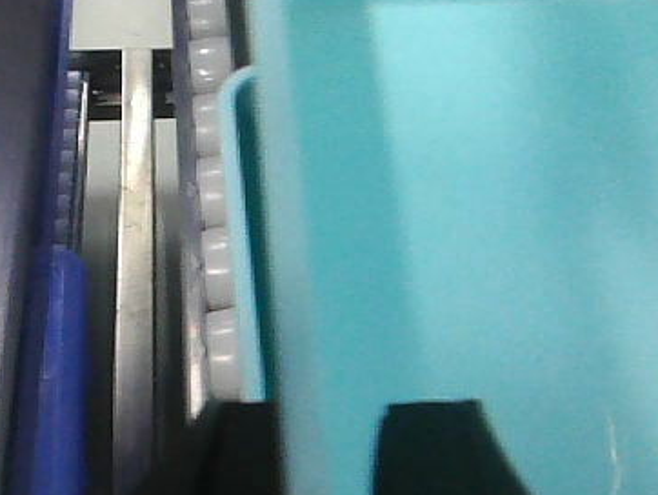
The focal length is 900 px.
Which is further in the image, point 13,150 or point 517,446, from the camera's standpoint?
point 13,150

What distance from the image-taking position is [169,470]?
0.097 metres

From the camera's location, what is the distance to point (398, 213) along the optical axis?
0.756 ft

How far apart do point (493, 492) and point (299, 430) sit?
0.022 metres

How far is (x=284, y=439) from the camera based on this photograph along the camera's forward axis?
0.333 feet

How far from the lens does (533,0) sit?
9.28 inches

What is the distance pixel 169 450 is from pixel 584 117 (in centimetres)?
15.6

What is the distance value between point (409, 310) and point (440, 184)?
33 millimetres

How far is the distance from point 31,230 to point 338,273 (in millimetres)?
140

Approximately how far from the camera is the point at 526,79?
228 millimetres

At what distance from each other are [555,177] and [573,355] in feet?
0.140

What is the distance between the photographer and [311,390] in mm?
105

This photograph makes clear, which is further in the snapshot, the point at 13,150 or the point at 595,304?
the point at 13,150

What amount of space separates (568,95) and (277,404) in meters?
0.145

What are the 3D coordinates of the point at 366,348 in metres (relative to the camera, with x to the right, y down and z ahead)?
(0.010, 0.026, 0.233)

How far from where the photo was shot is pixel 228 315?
333 mm

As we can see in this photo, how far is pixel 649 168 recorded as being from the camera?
0.217 meters

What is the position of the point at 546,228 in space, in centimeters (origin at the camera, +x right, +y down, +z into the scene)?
(5.2, -0.5, 21.5)

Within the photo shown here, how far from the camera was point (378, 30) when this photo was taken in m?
0.242

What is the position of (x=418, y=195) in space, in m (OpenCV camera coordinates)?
(0.023, -0.013, 0.228)
